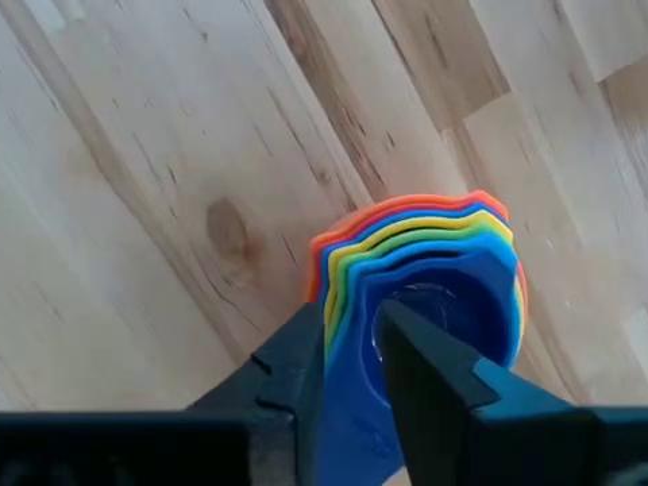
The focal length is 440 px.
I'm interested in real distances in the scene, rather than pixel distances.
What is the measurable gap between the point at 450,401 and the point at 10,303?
193 mm

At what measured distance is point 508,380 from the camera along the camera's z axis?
67mm

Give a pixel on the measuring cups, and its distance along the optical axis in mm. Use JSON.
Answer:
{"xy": [423, 292], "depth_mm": 148}

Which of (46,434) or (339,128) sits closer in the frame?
(46,434)

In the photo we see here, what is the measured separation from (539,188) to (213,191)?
0.530 ft

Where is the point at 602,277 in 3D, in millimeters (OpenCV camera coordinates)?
(149, 18, 235)

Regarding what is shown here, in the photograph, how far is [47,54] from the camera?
179 mm

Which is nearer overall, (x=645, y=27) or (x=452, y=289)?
(x=452, y=289)

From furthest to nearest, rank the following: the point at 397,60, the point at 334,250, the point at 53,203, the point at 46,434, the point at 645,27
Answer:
the point at 645,27, the point at 397,60, the point at 53,203, the point at 334,250, the point at 46,434

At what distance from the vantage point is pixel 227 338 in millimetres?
201

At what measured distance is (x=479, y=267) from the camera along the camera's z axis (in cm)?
14.6

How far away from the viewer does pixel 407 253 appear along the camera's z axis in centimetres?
14.1

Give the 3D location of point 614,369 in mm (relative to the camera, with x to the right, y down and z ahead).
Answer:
(160, 69, 241)

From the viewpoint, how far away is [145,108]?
0.19m

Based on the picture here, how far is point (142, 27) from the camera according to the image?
7.26 inches

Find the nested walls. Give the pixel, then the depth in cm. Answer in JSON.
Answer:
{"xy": [339, 317], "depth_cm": 14.0}

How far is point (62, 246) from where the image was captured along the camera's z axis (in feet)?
0.61

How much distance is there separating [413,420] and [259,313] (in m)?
0.13

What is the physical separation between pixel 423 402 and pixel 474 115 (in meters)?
0.17
